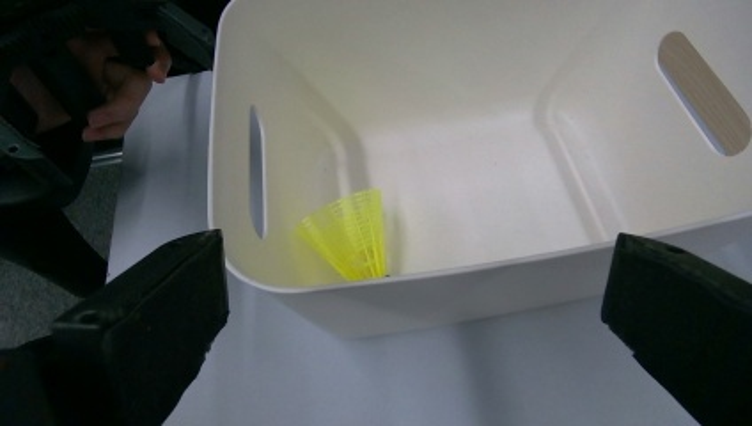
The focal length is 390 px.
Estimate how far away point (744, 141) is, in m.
0.201
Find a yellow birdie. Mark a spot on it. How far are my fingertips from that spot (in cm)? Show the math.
Where the fingertips would meet: pixel (405, 235), depth ≈ 11.2 cm
Yellow birdie: pixel (350, 235), depth ≈ 25.8 cm
Ahead = object depth - fingertip depth = 25.8 - 11.2 = 14.6 cm
Right of the fingertips ≈ -2.6 cm
Down from the fingertips ≈ 0.8 cm
Total distance = √(ahead² + right² + down²) = √(14.6² + (-2.6)² + 0.8²) = 14.9 cm
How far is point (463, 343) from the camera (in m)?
0.261
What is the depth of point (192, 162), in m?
0.342
